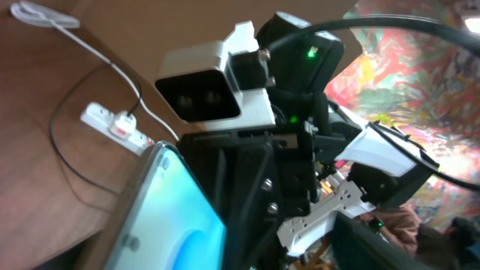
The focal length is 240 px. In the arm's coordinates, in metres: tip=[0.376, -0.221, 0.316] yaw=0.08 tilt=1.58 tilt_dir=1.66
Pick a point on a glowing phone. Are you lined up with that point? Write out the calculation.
Glowing phone: at (169, 217)
Where the gripper would land if it went straight down: (200, 248)
Gap right in the picture: about -0.024 m
Gap up in the picture: about -0.007 m (measured in the arm's xy plane; from this camera angle, the point appears above the landing spot)
Picture right, in the arm's axes = (cos(yaw), sin(yaw)) = (cos(0.08), sin(0.08)) = (0.997, 0.080)
Picture up, in the arm's axes = (-sin(yaw), cos(yaw)) = (-0.080, 0.997)
Move = gap right * picture right + gap up * picture up = -0.024 * (0.997, 0.080) + (-0.007) * (-0.080, 0.997) = (-0.023, -0.009) m
Goal = tip + move = (0.376, -0.221) + (-0.023, -0.009) = (0.353, -0.230) m
Length of the move = sqrt((-0.023)^2 + (-0.009)^2) = 0.025 m
Lined up (within 0.02 m)? 0.025 >= 0.02, so no
